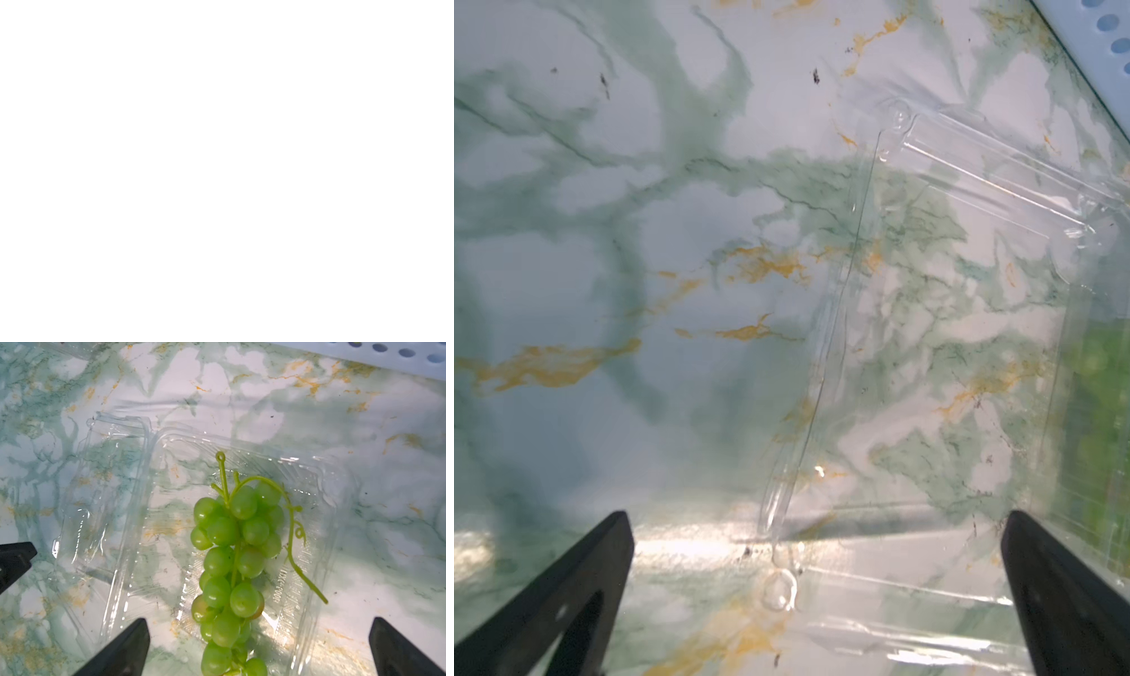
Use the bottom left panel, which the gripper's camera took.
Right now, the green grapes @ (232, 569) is 58 millimetres from the gripper tips.
